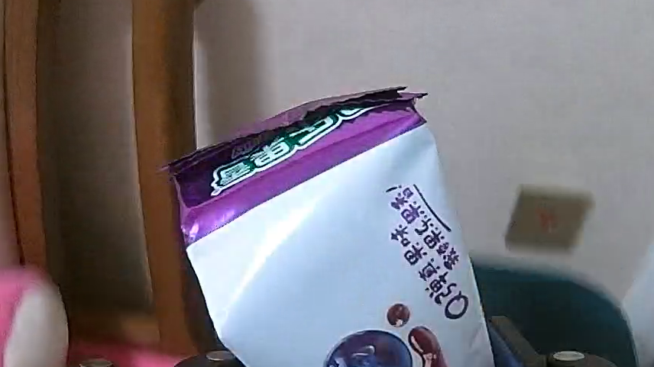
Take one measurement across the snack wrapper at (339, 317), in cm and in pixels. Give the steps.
Actual size: about 4.8 cm
Edge pixels: (229, 349), (474, 279)
Size in the image = sqrt((474 - 229)^2 + (349 - 279)^2) = 255 px
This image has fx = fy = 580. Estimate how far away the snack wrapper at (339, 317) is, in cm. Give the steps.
Depth = focal length * actual size / size in the image = 580 * 4.8 / 255 = 10.9 cm
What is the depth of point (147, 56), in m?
0.410
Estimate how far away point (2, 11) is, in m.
0.360
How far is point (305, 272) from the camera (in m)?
0.098
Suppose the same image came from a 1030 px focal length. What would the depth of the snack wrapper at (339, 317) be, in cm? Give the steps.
Depth = focal length * actual size / size in the image = 1030 * 4.8 / 255 = 19.4 cm
